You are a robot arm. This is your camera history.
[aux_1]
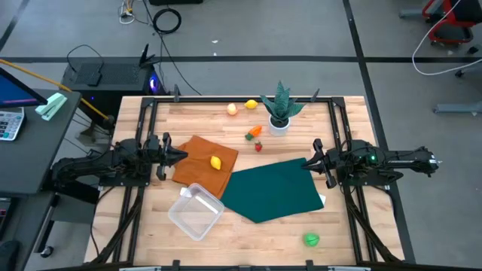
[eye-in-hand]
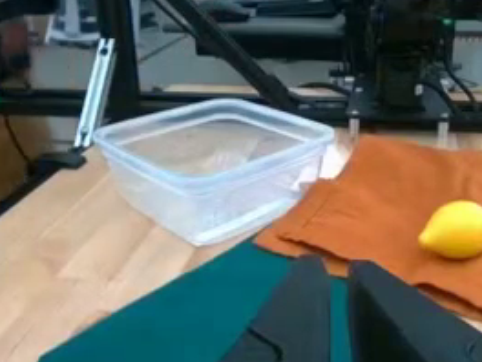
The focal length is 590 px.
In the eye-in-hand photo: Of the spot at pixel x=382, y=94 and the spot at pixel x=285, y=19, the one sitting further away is the spot at pixel x=285, y=19.
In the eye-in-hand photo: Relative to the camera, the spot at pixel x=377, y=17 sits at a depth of 27.1 inches.
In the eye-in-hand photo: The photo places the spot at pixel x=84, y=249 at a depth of 19.3 inches.
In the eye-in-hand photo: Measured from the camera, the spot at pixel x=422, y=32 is 26.9 inches away.
